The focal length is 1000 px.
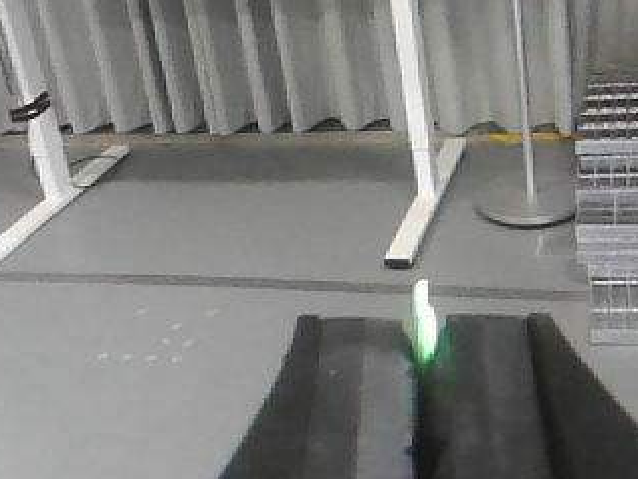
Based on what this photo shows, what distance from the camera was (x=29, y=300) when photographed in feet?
7.599

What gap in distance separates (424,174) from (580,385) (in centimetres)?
225.7

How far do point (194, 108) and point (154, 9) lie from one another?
0.314m

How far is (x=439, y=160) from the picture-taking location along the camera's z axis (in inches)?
100.78

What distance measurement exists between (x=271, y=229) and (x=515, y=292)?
67.8 centimetres

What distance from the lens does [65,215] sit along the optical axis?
8.835 feet

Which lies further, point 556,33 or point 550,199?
point 556,33

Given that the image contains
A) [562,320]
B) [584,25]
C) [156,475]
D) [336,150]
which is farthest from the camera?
[336,150]

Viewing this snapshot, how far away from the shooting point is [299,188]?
2.598 metres

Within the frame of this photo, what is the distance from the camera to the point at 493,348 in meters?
0.107

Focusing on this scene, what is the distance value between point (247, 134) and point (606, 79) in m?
1.080

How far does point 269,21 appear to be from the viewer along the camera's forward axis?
276.0cm

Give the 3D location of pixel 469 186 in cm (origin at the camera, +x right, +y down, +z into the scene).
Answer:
(37.1, -12.7, 245.1)

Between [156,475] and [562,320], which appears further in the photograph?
[562,320]

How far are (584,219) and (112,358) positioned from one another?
38.10 inches

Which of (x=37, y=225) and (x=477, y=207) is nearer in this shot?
(x=477, y=207)

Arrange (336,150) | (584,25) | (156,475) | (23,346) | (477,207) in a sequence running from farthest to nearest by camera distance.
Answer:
(336,150), (584,25), (477,207), (23,346), (156,475)

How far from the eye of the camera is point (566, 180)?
2.355 metres

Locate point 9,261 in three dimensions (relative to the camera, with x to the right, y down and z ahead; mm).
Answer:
(-734, 46, 2508)

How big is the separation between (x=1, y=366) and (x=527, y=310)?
40.91 inches

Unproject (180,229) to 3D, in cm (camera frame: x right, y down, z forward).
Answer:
(-33.7, -2.7, 250.9)

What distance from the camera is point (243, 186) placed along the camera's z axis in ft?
8.747

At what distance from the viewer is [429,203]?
233.2cm
